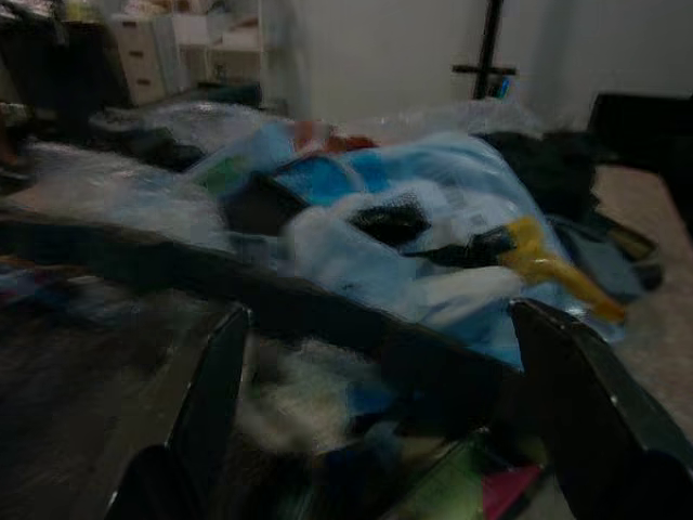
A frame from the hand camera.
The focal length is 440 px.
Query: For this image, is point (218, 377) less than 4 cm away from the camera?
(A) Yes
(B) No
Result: (B)
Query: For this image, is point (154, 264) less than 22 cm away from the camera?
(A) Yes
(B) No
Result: (A)
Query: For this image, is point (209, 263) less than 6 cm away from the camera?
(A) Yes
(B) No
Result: (B)
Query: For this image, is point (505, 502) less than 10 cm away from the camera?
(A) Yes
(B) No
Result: (B)
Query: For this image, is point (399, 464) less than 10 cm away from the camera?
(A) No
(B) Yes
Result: (A)
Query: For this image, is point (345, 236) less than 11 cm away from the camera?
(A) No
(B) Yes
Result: (A)
